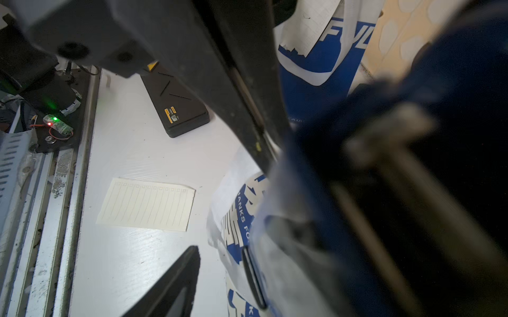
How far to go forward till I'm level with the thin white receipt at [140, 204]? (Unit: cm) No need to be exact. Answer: 17 centimeters
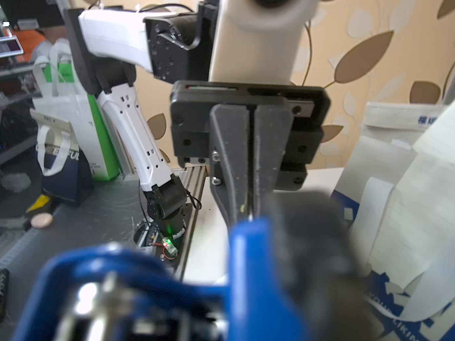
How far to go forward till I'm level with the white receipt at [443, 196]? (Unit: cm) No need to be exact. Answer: 14 centimeters
